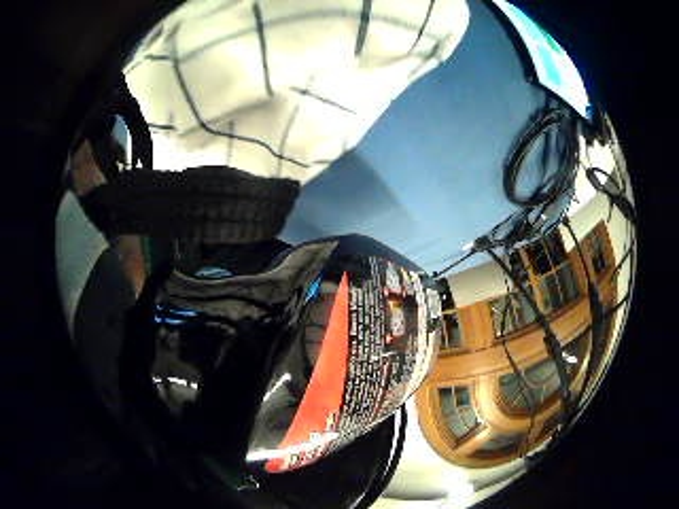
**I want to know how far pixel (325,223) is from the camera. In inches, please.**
That's 7.9 inches.

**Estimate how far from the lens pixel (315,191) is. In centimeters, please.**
Close to 15.7 centimeters.

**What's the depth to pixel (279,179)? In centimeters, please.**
It's about 13.0 centimeters away.

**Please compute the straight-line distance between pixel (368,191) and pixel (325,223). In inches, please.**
Around 2.8 inches, point to point.

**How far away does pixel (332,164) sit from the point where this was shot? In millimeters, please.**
About 130 millimeters.

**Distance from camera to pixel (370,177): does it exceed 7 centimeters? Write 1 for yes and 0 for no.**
1

